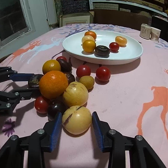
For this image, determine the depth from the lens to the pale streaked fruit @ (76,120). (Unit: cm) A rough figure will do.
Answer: 11
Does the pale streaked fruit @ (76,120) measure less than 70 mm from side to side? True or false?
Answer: true
